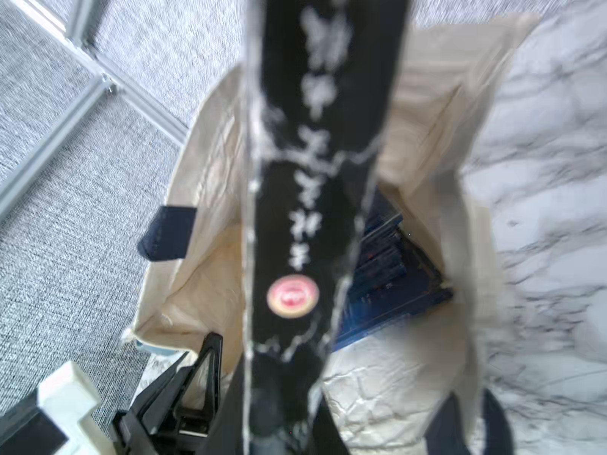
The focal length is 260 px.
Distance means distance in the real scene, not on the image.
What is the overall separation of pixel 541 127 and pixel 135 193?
78.3 cm

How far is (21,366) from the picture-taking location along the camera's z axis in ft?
1.469

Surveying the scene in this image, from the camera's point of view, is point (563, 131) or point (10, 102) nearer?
point (563, 131)

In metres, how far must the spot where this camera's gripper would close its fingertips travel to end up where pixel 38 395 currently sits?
0.168

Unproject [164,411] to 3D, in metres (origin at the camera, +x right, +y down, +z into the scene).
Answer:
(-0.108, 0.133, 0.188)

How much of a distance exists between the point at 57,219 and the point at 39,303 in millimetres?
169

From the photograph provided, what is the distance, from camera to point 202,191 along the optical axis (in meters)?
0.192

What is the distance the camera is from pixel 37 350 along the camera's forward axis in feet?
1.530

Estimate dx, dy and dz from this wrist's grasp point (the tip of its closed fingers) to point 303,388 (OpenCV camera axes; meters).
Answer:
(0.010, -0.016, -0.038)

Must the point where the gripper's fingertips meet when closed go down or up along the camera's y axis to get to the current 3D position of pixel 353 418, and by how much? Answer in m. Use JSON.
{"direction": "down", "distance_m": 0.114}

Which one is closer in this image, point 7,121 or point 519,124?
point 519,124

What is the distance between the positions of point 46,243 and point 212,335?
1.757ft

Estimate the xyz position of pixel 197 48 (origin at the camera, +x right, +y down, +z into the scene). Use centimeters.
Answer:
(-23.0, -36.0, 51.9)

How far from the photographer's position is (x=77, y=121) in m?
0.536

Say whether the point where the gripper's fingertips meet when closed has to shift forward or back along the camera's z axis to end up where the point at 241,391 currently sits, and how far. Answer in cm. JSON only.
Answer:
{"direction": "back", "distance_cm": 2.4}

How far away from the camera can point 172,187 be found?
17.1 cm

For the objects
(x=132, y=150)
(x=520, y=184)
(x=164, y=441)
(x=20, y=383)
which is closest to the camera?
(x=164, y=441)

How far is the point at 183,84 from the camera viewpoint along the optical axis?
1.932ft

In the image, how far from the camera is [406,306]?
26.4cm

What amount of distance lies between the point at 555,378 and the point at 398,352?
10.8cm

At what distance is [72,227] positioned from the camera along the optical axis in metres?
0.525

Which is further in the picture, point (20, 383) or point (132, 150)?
point (132, 150)

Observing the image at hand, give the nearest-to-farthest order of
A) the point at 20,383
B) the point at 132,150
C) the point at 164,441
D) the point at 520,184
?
the point at 164,441, the point at 520,184, the point at 20,383, the point at 132,150

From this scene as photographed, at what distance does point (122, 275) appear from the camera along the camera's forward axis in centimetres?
59.4

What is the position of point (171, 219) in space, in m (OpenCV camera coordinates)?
(-0.095, -0.006, 0.172)

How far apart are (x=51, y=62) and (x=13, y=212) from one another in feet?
1.102

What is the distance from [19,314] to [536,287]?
80.6cm
